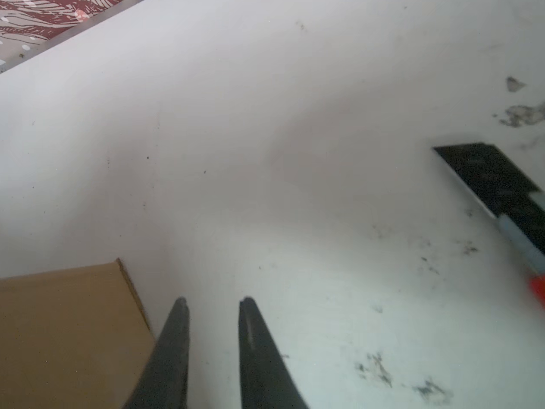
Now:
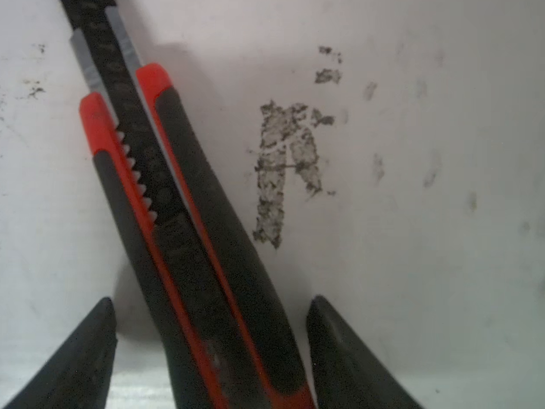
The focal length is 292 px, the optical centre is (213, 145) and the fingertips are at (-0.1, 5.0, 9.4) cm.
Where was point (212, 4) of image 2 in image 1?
out of view
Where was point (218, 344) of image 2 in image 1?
out of view
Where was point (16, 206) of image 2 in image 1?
[465, 357]
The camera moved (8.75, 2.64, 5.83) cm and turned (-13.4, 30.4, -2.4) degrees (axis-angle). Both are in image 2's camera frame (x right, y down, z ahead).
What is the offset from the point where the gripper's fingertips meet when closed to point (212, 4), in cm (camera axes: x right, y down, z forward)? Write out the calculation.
Match in image 1: out of view, so can't triangulate
Estimated depth ≈ 10.0 cm
Right of the camera ≈ 0.0 cm
Down from the camera ≈ -4.5 cm
From the fingertips = (right, down, depth) - fingertips = (0.0, -4.5, 10.0) - (-0.1, 5.0, 9.4) = (0.1, -9.5, 0.6) cm
Between the fingers? no
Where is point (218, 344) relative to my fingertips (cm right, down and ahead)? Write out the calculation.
Match in image 1: out of view, so can't triangulate
Estimated depth ≈ 8.0 cm
Right of the camera ≈ 0.1 cm
Down from the camera ≈ 5.1 cm
From the fingertips = (right, down, depth) - fingertips = (0.1, 5.1, 8.0) - (-0.1, 5.0, 9.4) = (0.2, 0.1, -1.4) cm
Between the fingers? yes
